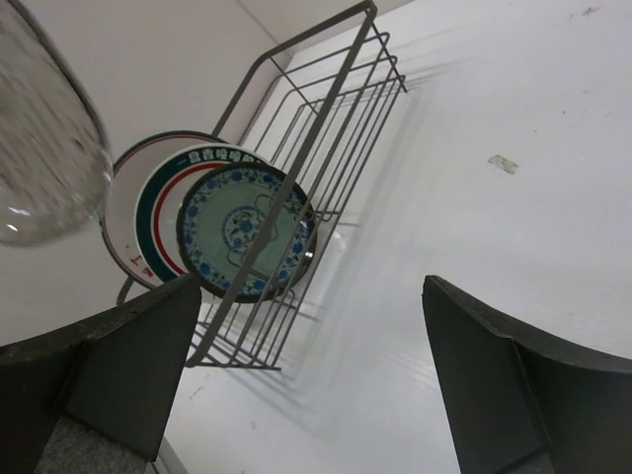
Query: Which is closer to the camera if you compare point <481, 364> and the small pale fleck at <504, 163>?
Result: point <481, 364>
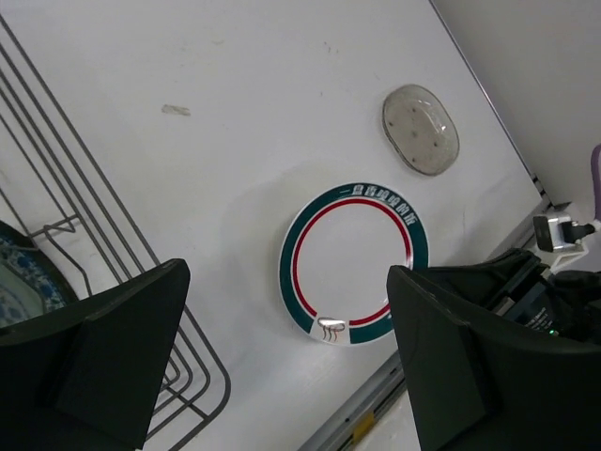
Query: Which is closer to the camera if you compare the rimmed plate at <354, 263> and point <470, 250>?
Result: the rimmed plate at <354, 263>
